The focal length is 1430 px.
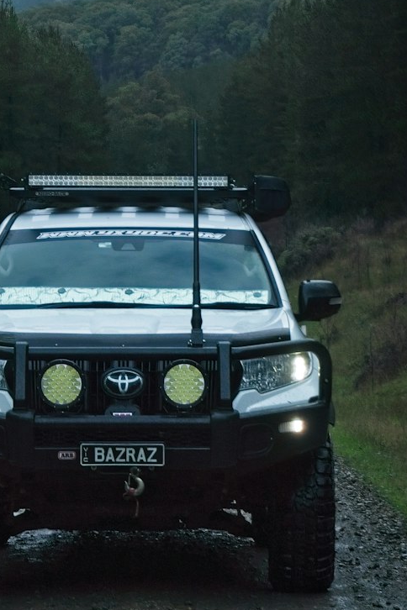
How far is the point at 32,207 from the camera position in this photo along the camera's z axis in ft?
32.9

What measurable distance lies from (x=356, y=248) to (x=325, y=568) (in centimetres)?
3632

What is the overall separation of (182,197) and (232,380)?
2624 mm

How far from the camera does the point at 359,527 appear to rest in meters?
10.8

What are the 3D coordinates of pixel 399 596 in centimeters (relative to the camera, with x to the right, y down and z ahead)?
(109, 163, 818)

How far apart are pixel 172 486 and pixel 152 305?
1294 millimetres

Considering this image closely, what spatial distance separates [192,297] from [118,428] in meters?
1.24

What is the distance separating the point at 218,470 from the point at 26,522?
129 cm

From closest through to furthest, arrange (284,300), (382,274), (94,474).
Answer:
(94,474) → (284,300) → (382,274)

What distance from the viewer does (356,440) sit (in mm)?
16906

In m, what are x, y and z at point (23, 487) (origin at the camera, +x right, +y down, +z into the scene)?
(-0.97, 0.98, 7.71)

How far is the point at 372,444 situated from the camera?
53.9 ft

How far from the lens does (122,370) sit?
7.61 m

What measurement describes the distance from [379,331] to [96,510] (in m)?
19.1

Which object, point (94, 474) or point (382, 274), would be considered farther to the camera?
point (382, 274)

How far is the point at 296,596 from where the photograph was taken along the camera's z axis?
8.06 metres

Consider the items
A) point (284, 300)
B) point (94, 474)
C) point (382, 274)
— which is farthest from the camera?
point (382, 274)

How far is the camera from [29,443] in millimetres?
7451

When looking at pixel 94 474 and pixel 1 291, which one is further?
pixel 1 291

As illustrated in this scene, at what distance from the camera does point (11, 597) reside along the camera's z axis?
7.91m

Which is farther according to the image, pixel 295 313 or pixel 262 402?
pixel 295 313

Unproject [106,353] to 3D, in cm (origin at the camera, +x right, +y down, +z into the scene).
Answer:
(-51, 26, 757)

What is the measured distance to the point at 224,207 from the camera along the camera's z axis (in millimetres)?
10365
